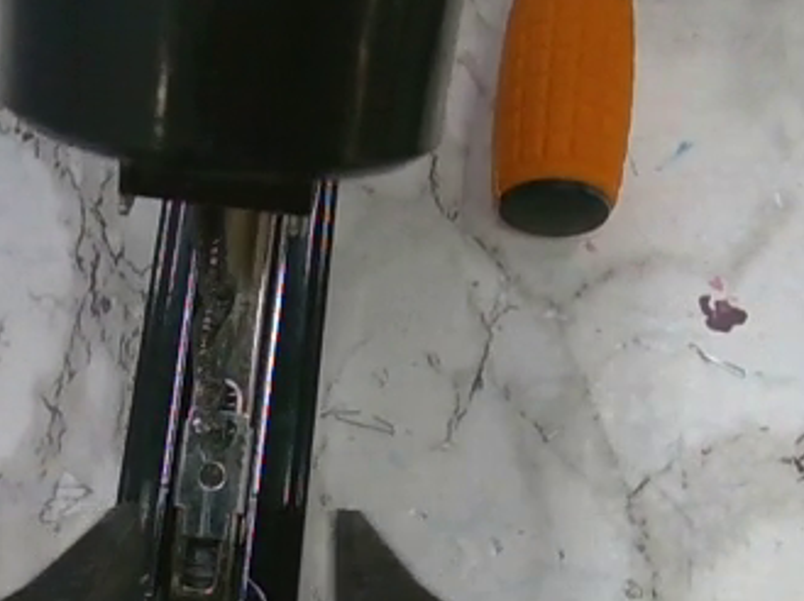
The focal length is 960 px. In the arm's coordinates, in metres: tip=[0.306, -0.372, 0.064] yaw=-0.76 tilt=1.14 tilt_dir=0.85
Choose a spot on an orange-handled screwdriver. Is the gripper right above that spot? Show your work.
Orange-handled screwdriver: pixel (568, 64)
Spot straight below the gripper: (249, 546)
Error right in the picture ≈ 0.062 m
Error up in the picture ≈ 0.093 m
Picture right, in the arm's axes = (cos(yaw), sin(yaw)) = (cos(-0.76), sin(-0.76)) = (0.725, -0.689)
Picture up, in the arm's axes = (-sin(yaw), cos(yaw)) = (0.689, 0.725)
Move = error right · picture right + error up · picture up = 0.062 · (0.725, -0.689) + 0.093 · (0.689, 0.725) = (0.109, 0.025) m
Goal = tip + move = (0.306, -0.372) + (0.109, 0.025) = (0.415, -0.347) m
Length of the move = √(0.109² + 0.025²) = 0.112 m
Lined up (within 0.02 m)? 0.112 ≥ 0.02, so no
